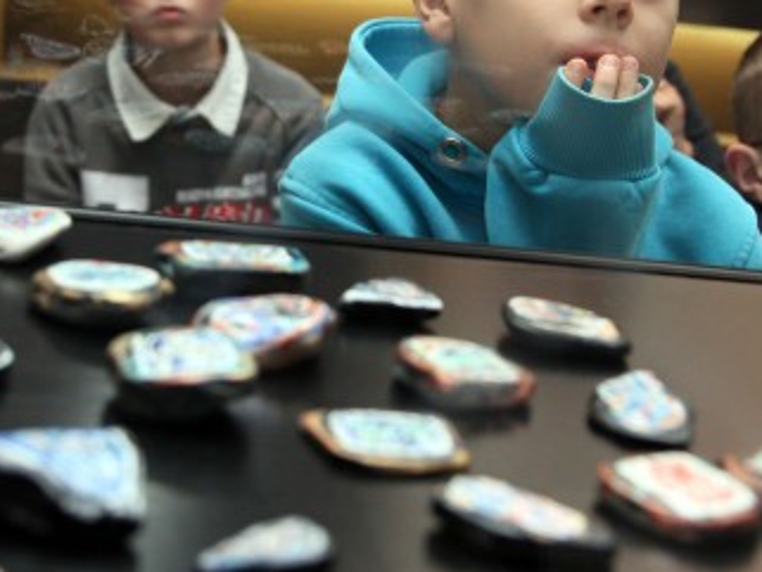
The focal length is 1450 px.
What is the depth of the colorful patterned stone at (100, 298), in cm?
81.4
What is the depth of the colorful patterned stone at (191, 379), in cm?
69.4
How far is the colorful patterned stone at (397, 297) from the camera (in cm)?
86.2
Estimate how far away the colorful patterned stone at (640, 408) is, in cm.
74.7
